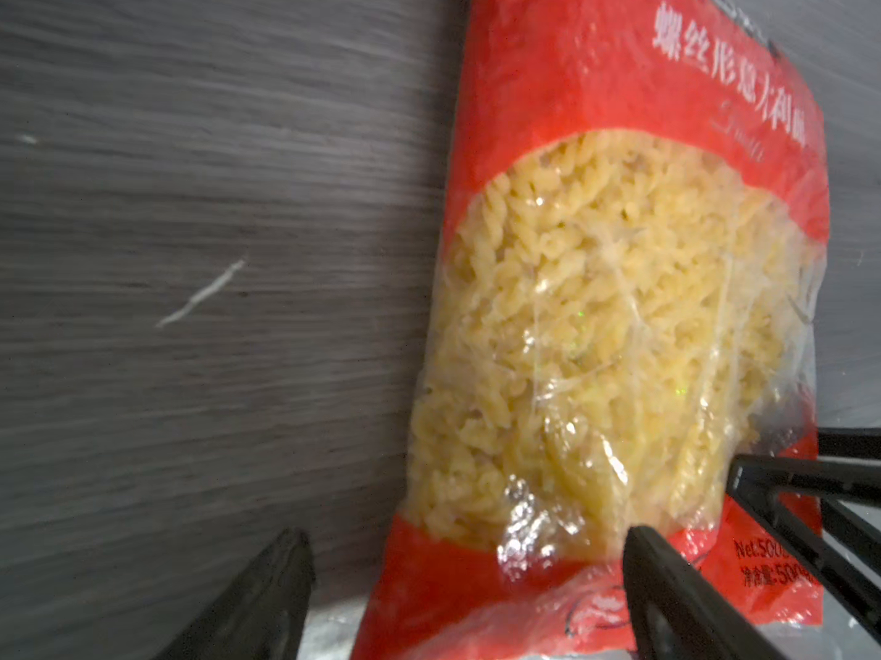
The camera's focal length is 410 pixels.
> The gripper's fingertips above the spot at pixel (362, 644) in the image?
yes
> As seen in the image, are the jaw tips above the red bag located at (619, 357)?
no
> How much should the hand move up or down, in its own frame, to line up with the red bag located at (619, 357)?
3.3 centimeters up
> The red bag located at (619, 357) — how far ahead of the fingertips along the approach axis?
approximately 2.7 centimeters
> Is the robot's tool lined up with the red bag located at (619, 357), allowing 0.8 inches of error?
no
